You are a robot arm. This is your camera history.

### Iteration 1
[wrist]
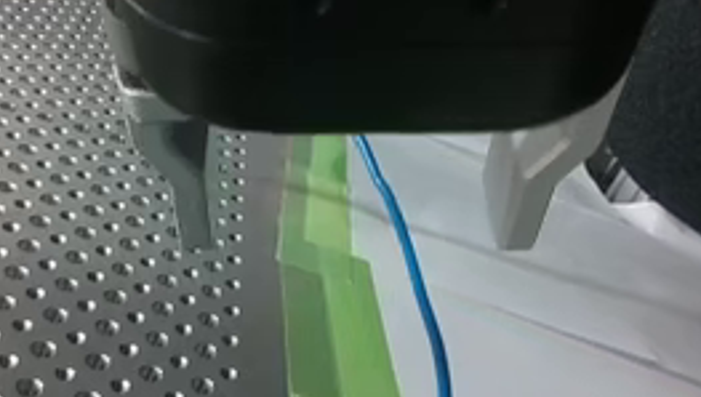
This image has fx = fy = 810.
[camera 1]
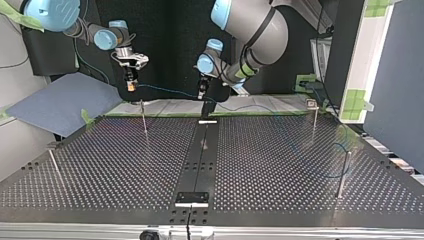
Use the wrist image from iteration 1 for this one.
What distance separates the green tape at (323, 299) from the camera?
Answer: roughly 38.4 cm
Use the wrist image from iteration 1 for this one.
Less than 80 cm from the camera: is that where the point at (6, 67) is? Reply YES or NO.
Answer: YES

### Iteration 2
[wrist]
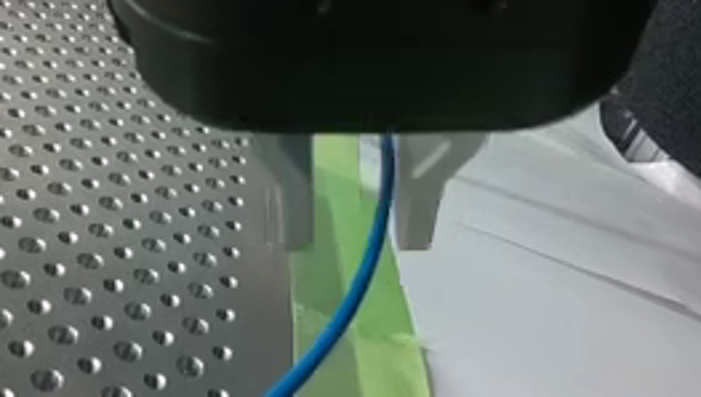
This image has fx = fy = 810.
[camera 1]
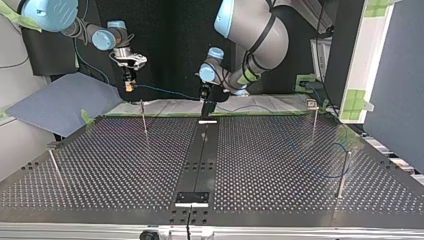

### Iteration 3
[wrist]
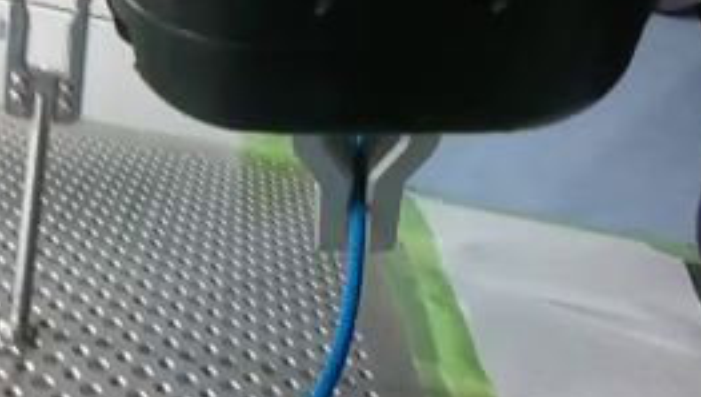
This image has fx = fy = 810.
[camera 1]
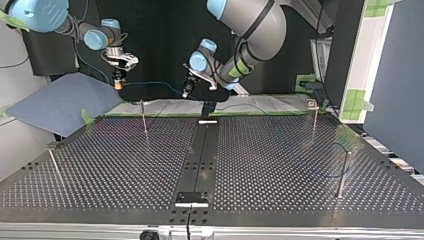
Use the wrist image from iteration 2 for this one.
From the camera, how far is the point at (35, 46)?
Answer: roughly 40.6 cm
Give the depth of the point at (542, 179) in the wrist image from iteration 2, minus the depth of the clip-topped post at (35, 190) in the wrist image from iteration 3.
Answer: 19.1 cm
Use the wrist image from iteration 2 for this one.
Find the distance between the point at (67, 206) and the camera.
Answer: roughly 29.8 cm
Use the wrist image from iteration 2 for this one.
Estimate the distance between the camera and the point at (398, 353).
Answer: roughly 30.1 cm
